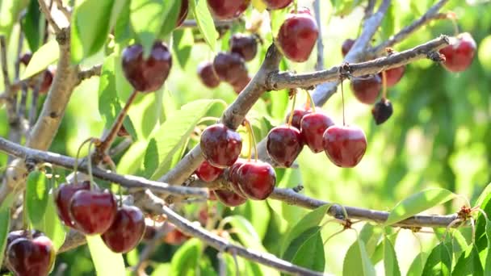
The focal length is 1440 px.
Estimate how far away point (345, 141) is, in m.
0.743
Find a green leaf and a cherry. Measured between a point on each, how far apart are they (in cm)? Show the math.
Green leaf: pixel (173, 136), depth ≈ 75.8 cm
Cherry: pixel (298, 35), depth ≈ 72.1 cm
Gap across the image ≈ 8.2 cm
Depth gap = 75.8 − 72.1 = 3.7 cm
Total distance = √(gap across the image² + depth gap²) = √(8.2² + 3.7²) = 9.0 cm
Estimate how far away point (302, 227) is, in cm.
75.8
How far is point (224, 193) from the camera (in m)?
0.791
